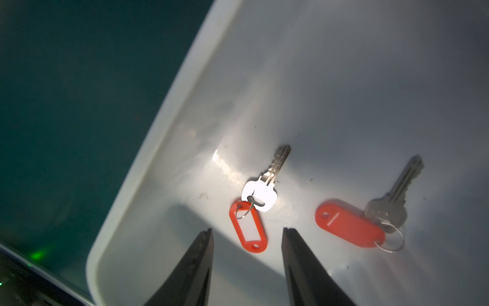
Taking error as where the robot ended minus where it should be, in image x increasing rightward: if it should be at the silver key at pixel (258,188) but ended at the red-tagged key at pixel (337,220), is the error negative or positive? positive
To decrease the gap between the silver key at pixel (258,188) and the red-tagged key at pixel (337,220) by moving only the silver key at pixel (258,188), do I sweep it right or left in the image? right
